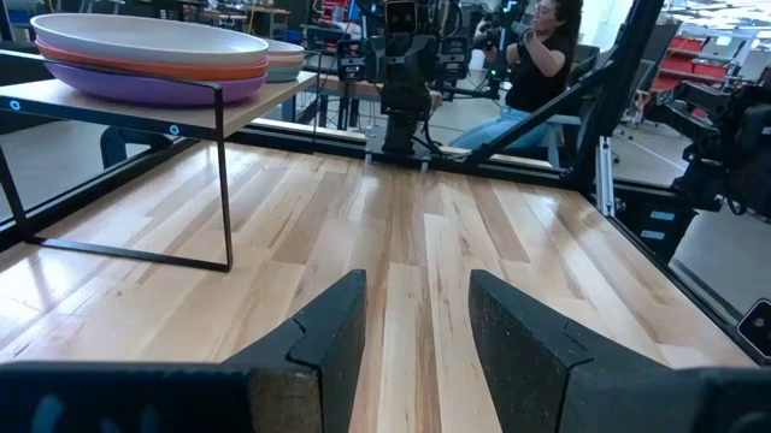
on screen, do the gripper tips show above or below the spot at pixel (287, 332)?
above
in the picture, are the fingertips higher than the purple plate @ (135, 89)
no
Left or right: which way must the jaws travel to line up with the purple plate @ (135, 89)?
left
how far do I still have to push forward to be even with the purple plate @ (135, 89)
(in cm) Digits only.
23.4
